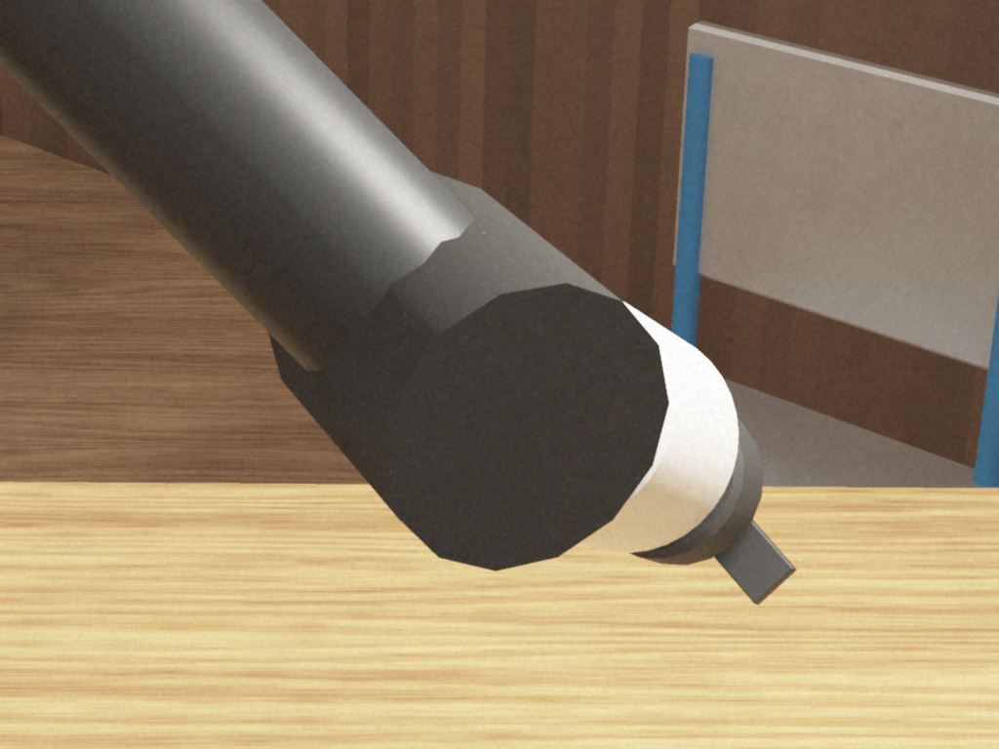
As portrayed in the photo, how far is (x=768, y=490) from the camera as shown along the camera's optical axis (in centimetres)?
121.3

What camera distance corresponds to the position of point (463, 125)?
11.672 ft

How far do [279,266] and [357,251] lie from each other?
0.020 m

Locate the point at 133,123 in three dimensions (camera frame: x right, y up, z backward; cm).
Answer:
(-8.9, 6.1, -52.4)

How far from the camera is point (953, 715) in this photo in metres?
1.015

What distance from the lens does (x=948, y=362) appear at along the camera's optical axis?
3.080 metres

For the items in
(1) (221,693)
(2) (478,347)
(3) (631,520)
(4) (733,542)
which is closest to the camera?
(2) (478,347)

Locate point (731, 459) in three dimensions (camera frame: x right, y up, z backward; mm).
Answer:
(72, -26, -670)

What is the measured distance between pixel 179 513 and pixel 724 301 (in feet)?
7.258

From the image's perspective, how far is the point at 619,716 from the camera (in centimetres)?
100.8

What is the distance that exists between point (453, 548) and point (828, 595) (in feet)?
2.022

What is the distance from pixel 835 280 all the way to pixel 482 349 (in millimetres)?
1745

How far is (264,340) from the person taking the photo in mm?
3536

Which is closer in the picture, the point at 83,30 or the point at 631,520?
the point at 83,30

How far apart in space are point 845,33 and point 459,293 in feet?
8.530

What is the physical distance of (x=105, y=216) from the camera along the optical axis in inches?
158.21

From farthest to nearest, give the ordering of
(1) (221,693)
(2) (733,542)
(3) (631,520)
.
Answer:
(1) (221,693) → (2) (733,542) → (3) (631,520)

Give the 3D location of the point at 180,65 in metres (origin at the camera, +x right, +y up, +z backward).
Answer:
(-0.077, 0.074, -0.520)

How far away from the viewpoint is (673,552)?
68.1 centimetres

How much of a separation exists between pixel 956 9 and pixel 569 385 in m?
2.496

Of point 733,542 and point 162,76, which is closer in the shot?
point 162,76

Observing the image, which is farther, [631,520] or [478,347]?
[631,520]

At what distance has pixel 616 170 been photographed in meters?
3.373
